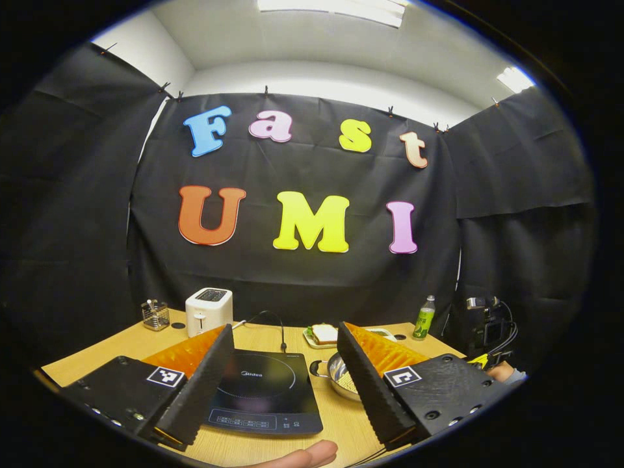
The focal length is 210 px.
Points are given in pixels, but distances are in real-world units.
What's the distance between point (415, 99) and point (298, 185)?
1609 mm

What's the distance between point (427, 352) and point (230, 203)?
1031 mm

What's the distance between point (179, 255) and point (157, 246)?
123 mm

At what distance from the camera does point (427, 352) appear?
517 mm

